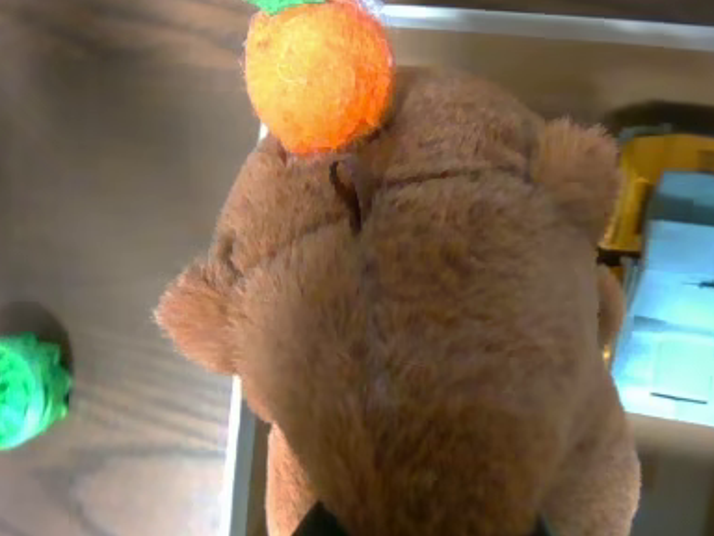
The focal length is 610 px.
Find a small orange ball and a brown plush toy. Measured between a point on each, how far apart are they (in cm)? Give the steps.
Small orange ball: at (317, 47), depth: about 7.6 cm
Brown plush toy: at (398, 296), depth: about 7.1 cm
Difference across the image: about 3.3 cm
Depth difference = 7.6 - 7.1 = 0.5 cm
Total distance = sqrt(difference across the image^2 + depth difference^2) = sqrt(3.3^2 + 0.5^2) = 3.3 cm
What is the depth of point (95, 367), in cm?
29.7
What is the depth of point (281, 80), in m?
0.08
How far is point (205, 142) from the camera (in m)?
0.28
